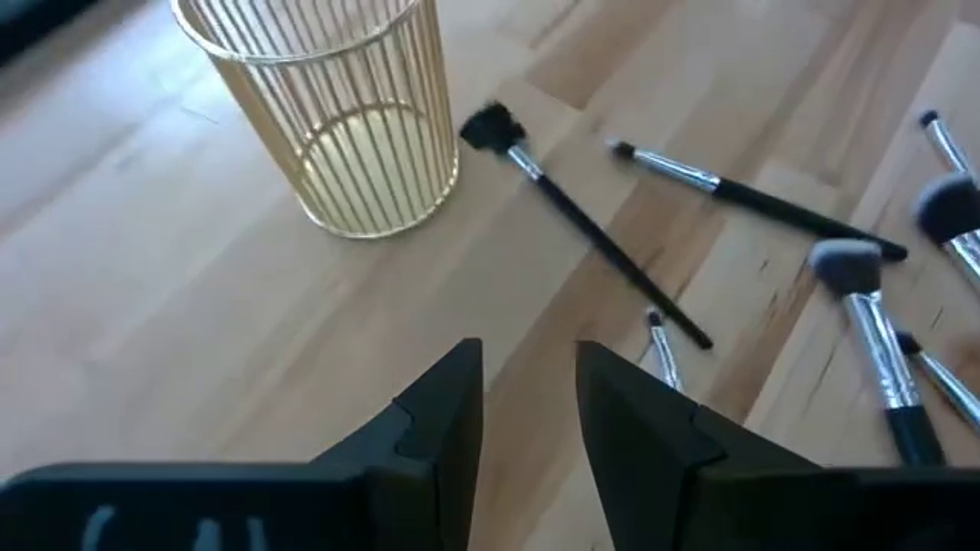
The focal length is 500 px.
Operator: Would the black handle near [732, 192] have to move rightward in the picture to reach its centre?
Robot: No.
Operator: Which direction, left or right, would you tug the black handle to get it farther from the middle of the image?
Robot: Right.
